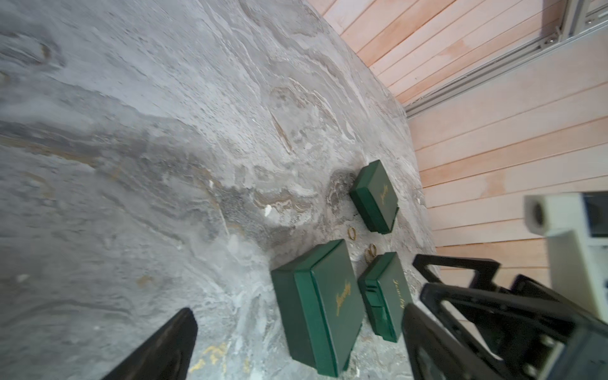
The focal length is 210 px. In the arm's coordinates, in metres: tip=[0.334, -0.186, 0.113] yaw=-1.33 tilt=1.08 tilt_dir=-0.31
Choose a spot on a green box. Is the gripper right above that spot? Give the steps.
Green box: at (319, 300)
Where the gripper would land: (207, 303)
Error right in the image ~ 0.073 m
Error up in the image ~ 0.001 m
Image right, in the arm's axes = (cos(yaw), sin(yaw)) = (cos(-1.33), sin(-1.33)) = (0.238, -0.971)
Image up, in the arm's axes = (-sin(yaw), cos(yaw)) = (0.971, 0.238)
Move = error right * image right + error up * image up = 0.073 * (0.238, -0.971) + 0.001 * (0.971, 0.238) = (0.018, -0.071) m
New position = tip + move = (0.334, -0.186) + (0.018, -0.071) = (0.352, -0.257) m
Distance to move = sqrt(0.018**2 + (-0.071)**2) = 0.073 m
Lined up (within 0.02 m)? 0.073 >= 0.02, so no
